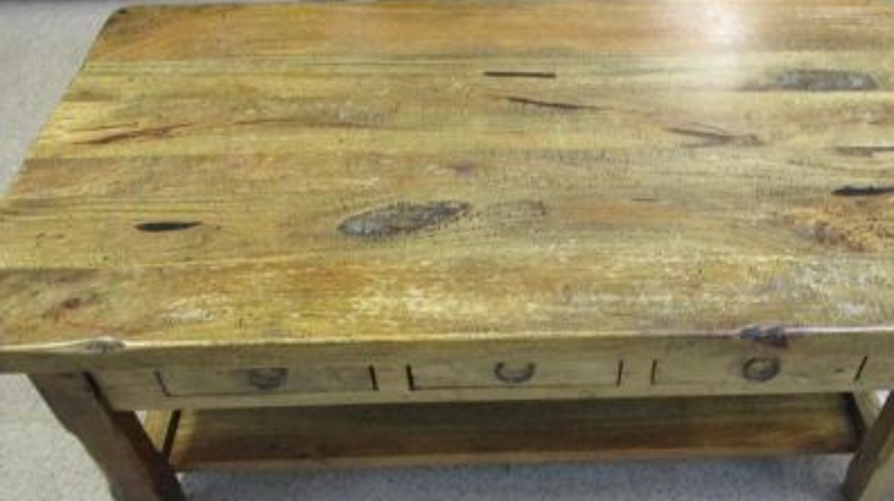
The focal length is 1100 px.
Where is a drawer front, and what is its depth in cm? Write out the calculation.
Position in the image: (265, 380)
Opposite edges: (161, 382), (373, 378)
Size in the image = √((373 − 161)² + (382 − 378)²) = 212 px
True size ≈ 27.0 cm
Distance from the camera = focal length × true size ÷ size in the image = 1100 × 27.0 ÷ 212 = 140.1 cm
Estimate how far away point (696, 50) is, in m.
1.68
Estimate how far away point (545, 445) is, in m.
1.65
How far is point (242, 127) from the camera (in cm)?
156.0
